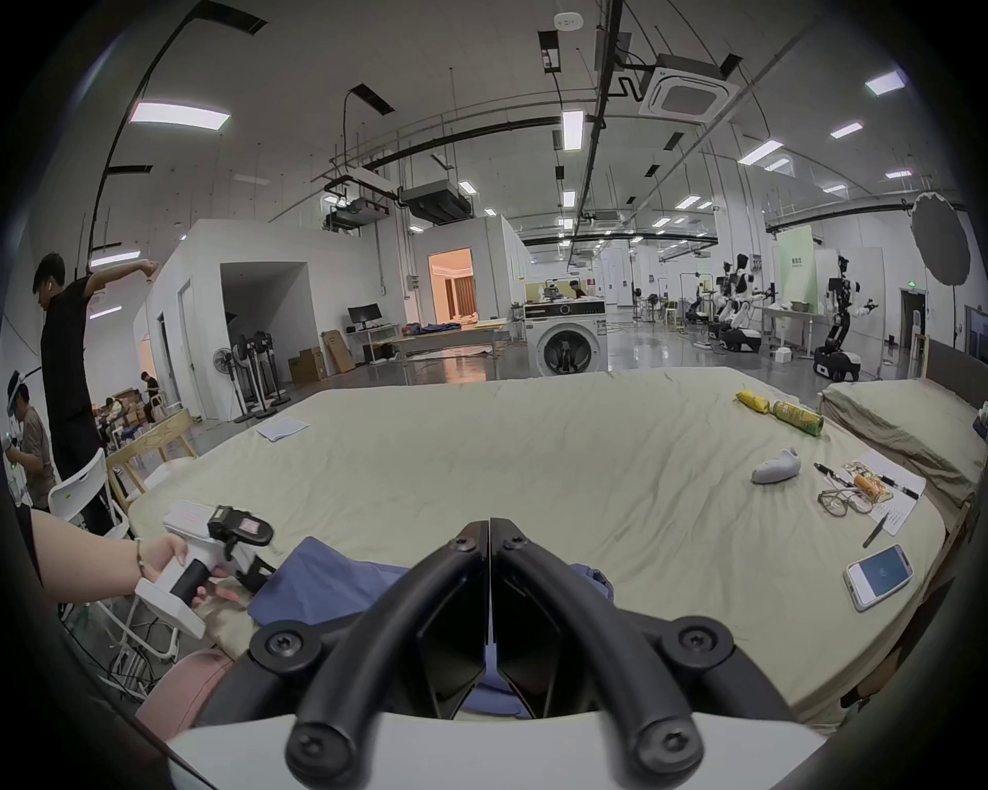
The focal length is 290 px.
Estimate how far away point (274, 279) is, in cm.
469.7
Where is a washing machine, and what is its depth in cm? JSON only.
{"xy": [564, 330], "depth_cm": 200.9}
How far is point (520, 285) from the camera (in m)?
7.228
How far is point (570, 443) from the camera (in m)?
0.614
